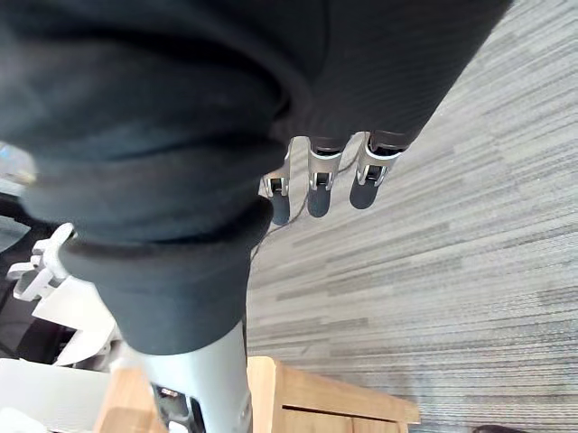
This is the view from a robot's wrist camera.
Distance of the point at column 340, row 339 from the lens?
71.0 centimetres
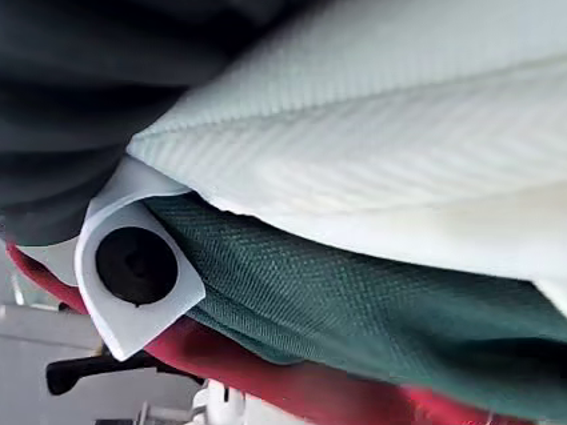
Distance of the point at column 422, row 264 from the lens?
7.1 centimetres
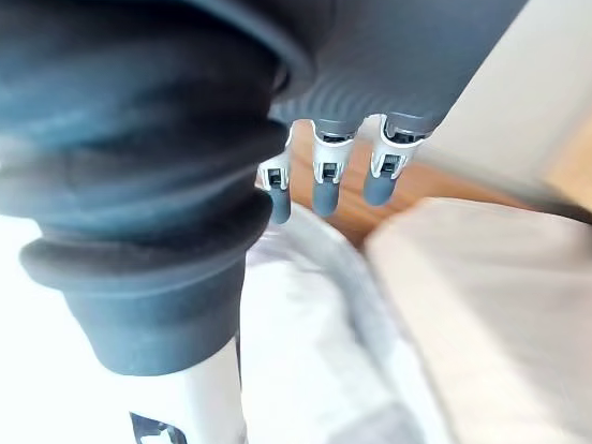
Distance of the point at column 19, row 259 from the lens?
6.8 centimetres
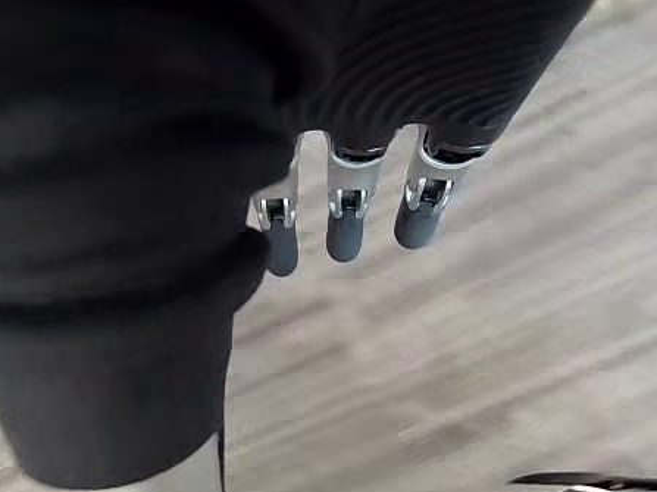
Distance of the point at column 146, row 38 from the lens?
4.7 centimetres
